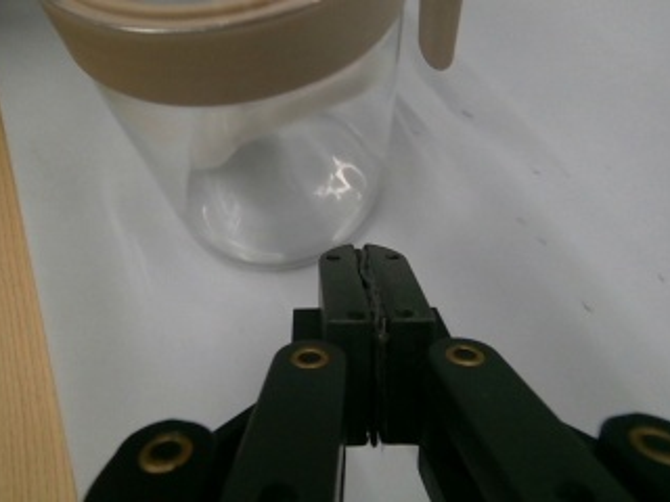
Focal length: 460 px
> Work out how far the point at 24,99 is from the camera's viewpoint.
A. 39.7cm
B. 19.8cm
B
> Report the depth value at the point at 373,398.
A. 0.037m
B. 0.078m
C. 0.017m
B
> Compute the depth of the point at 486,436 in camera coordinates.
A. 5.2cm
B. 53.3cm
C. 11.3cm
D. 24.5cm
A
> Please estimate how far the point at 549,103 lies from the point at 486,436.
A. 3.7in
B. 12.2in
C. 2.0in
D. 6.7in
D
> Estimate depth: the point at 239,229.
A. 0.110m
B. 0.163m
B
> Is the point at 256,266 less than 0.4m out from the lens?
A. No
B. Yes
B
